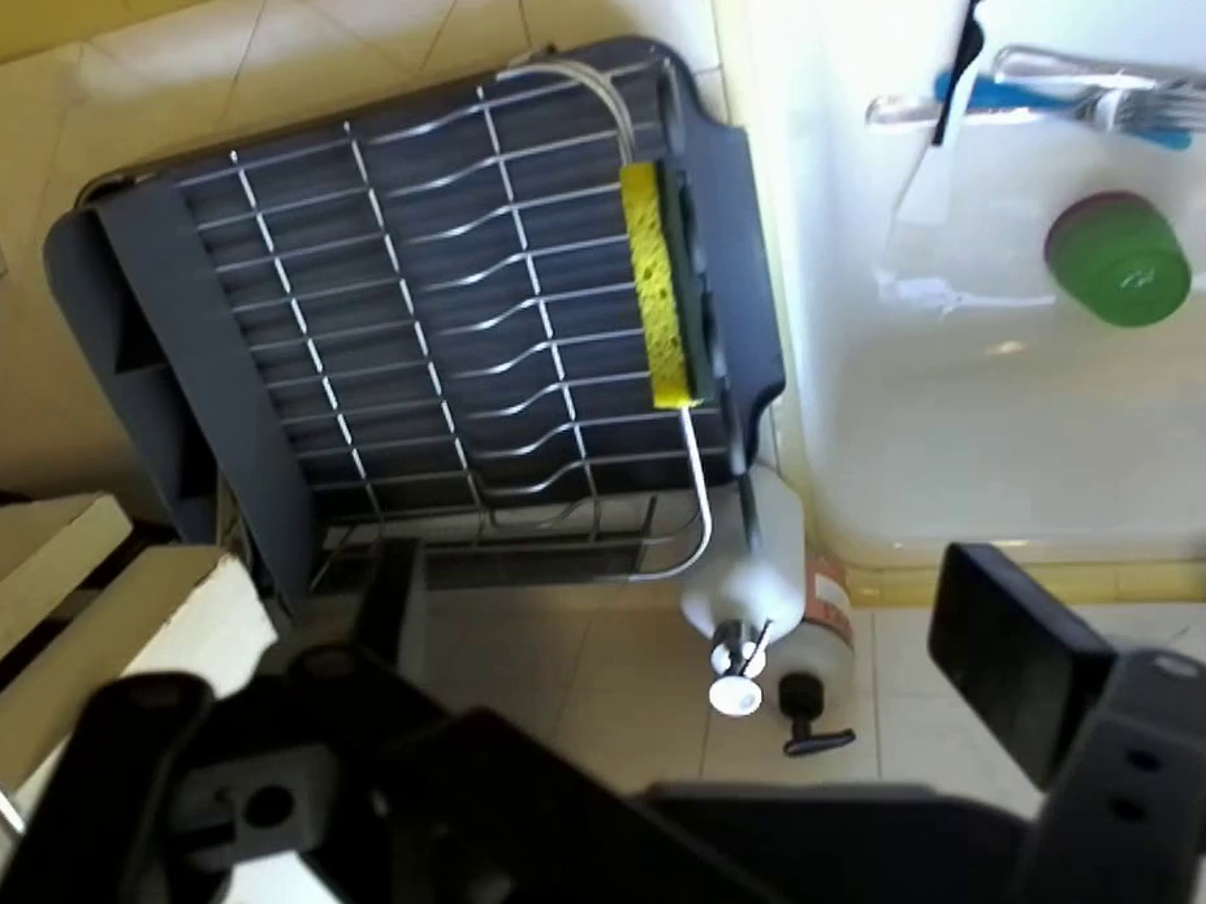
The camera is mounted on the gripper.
the dish rack measured width	0.410 m
the dish rack z distance from camera	0.636 m
